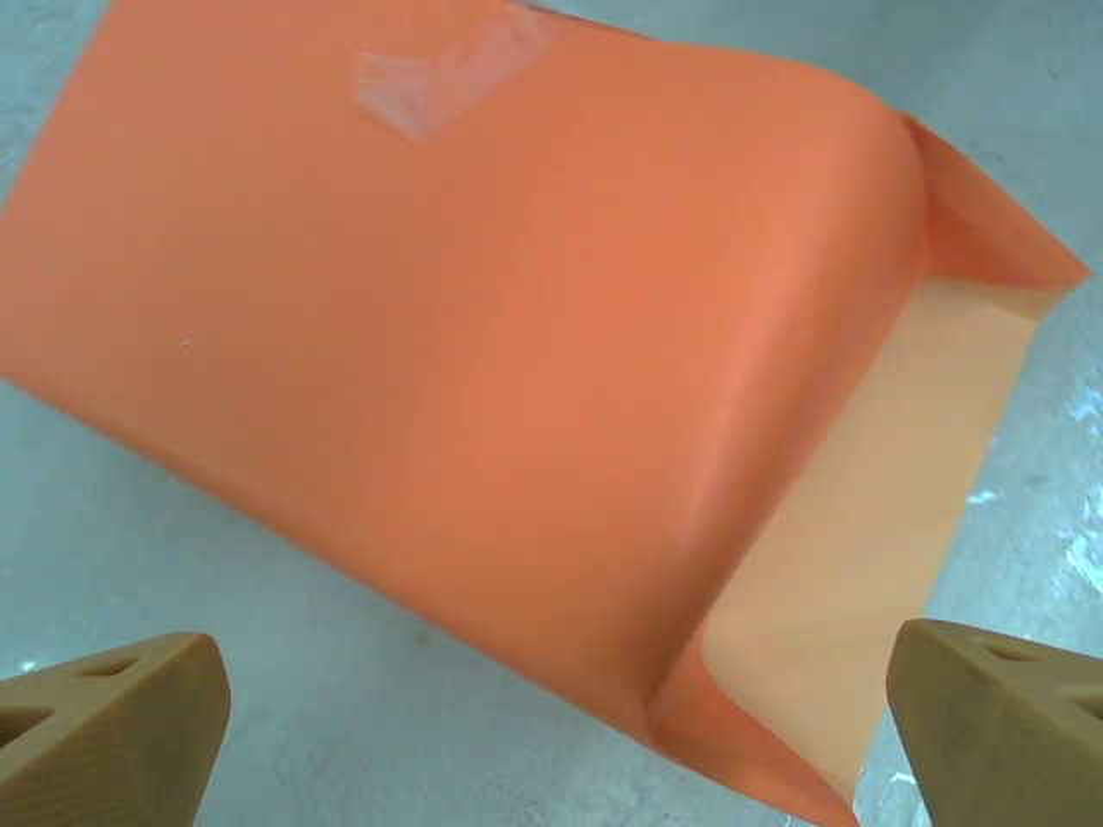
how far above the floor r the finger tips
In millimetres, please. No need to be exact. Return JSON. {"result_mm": 118}
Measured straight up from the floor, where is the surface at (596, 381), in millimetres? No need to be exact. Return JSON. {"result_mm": 75}
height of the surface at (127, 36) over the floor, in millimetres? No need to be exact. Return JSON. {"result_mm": 77}
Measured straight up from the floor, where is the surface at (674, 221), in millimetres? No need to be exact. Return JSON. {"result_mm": 76}
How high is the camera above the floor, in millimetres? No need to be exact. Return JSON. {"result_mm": 215}
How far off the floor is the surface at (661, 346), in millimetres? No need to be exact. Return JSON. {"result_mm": 75}
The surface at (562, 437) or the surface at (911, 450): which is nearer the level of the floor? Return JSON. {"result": "surface at (911, 450)"}
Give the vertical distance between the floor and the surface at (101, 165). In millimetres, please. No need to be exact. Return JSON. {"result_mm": 76}
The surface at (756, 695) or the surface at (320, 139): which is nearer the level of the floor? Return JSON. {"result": "surface at (756, 695)"}
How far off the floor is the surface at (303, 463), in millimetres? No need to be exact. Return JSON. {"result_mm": 73}
